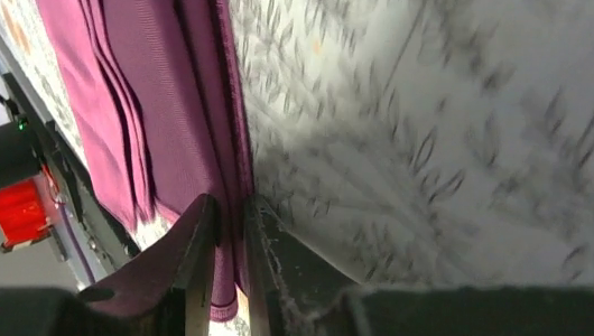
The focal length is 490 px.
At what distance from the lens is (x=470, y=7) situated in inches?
2.81

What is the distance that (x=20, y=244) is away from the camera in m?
0.975

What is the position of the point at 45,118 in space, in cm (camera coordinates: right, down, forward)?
(-24.6, -4.8, 44.3)

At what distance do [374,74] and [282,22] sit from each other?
26 millimetres

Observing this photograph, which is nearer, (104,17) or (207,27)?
(207,27)

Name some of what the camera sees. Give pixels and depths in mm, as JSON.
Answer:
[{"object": "napkin", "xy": [123, 15], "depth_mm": 150}]

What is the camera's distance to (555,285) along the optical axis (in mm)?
82

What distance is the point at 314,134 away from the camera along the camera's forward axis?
113mm

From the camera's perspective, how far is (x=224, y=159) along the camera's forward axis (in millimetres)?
143

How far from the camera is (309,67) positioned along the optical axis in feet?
0.342

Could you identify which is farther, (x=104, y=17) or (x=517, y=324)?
(x=104, y=17)

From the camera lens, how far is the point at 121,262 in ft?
1.268

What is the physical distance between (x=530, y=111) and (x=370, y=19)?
30 millimetres

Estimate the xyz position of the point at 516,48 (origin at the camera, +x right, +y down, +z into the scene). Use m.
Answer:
(0.029, -0.016, 0.069)

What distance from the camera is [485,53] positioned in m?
0.073

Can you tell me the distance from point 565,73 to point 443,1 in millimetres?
20

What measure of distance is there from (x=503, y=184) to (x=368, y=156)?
0.093 feet
